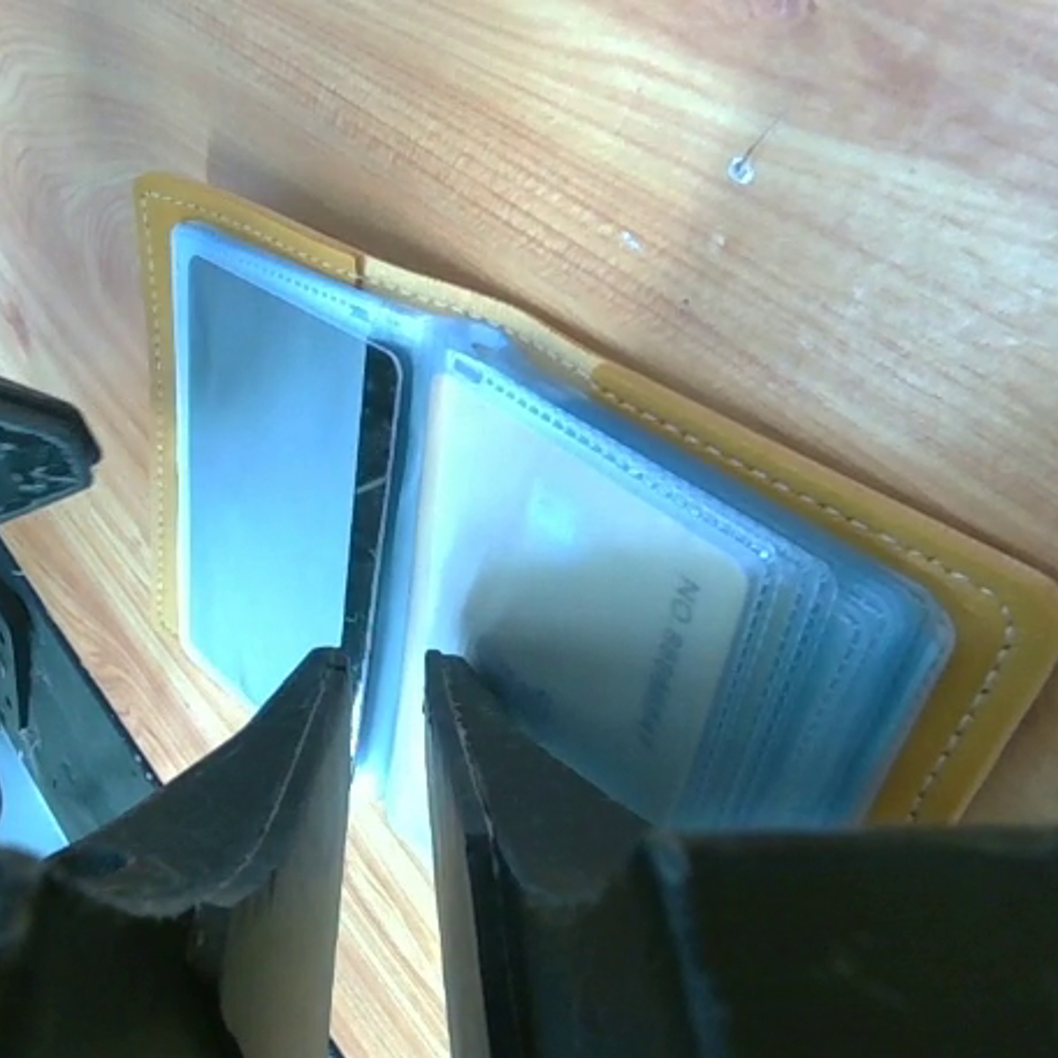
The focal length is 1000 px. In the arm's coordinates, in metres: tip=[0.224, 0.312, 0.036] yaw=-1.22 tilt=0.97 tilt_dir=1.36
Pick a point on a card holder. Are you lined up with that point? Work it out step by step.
Card holder: pixel (873, 636)
Going straight down, the gripper lands at: (414, 648)
Gap right in the image ≈ 0.067 m
Gap up in the image ≈ 0.030 m
Image right, in the arm's axes = (cos(yaw), sin(yaw)) = (cos(-1.22), sin(-1.22)) = (0.344, -0.939)
Image up, in the arm's axes = (-sin(yaw), cos(yaw)) = (0.939, 0.344)
Move = gap right × image right + gap up × image up = 0.067 × (0.344, -0.939) + 0.030 × (0.939, 0.344) = (0.051, -0.053) m
Target = tip + move = (0.224, 0.312) + (0.051, -0.053) = (0.275, 0.259) m
Distance to move = √(0.051² + (-0.053)²) = 0.074 m
Lined up (within 0.02 m)? 0.074 ≥ 0.02, so no
